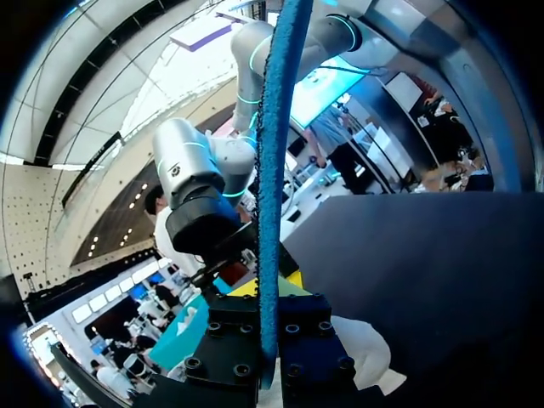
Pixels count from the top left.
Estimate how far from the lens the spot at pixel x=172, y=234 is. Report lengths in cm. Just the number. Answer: 15.4
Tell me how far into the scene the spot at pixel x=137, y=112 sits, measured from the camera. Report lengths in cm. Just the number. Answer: 360.9
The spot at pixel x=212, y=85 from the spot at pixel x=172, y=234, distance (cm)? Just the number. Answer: 594.1
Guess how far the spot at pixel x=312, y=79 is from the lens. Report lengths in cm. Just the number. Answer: 111.8
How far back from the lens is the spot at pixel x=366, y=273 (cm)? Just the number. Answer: 29.3
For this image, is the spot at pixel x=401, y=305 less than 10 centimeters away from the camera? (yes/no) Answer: No.
